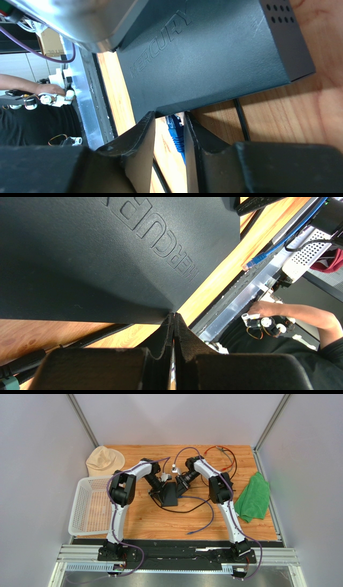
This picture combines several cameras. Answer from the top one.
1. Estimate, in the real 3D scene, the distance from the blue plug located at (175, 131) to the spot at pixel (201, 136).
Around 5.1 centimeters, point to point.
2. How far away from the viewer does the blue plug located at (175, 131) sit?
It's 14.1 centimeters away.
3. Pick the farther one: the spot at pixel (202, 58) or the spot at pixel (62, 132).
It's the spot at pixel (62, 132).
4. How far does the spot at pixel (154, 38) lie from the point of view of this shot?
It's roughly 12.3 centimeters from the lens.
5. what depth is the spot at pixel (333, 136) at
It's 7.3 centimeters away.
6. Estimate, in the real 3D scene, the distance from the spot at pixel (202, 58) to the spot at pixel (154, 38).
Around 4.8 centimeters.
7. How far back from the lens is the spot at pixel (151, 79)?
I'd estimate 14.1 centimeters.
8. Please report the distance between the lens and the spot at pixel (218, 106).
Close to 12.2 centimeters.
